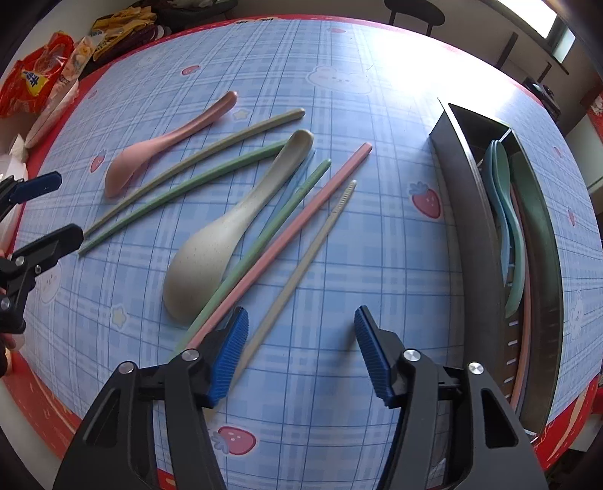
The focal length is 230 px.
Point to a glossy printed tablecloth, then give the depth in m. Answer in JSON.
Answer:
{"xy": [339, 264], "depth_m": 0.135}

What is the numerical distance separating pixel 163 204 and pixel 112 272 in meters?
0.07

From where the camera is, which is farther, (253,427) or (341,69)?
(341,69)

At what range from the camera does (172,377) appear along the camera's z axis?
60 mm

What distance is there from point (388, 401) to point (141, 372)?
0.09m

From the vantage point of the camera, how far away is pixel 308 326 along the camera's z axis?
0.13 metres

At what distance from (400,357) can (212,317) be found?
0.10 meters

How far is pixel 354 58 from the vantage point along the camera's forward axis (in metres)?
0.20

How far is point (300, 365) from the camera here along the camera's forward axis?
0.12 metres

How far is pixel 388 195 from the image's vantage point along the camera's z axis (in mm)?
148

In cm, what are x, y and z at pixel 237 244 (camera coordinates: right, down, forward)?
(-3.7, -0.4, 13.1)

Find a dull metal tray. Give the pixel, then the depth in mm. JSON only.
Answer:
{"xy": [467, 234], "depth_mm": 125}

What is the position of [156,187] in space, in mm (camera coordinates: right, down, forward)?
(-114, -50, 153)

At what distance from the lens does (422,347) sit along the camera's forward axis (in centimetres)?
12.0

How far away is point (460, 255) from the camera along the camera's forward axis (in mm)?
135

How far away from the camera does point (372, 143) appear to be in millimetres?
161

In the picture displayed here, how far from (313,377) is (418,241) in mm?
107

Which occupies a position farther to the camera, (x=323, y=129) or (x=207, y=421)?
(x=323, y=129)

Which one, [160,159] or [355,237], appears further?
[160,159]
